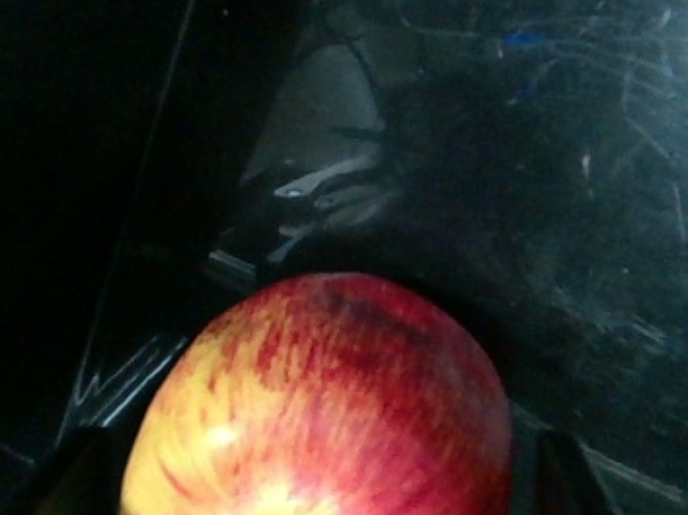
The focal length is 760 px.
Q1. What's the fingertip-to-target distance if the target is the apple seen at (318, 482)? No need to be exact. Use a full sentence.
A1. The separation between the fingertips and the apple seen at (318, 482) measures 6 centimeters.

